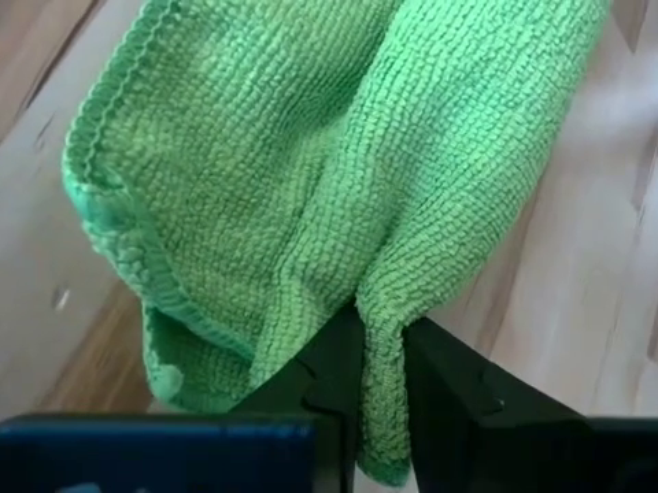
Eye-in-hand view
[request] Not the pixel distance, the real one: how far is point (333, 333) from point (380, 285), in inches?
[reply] 0.5in.
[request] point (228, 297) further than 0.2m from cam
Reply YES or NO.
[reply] NO.
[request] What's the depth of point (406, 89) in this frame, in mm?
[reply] 91mm.
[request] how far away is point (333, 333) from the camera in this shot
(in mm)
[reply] 87mm.
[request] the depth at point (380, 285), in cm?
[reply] 9.0cm.
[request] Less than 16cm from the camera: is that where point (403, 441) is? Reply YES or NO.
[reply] YES.
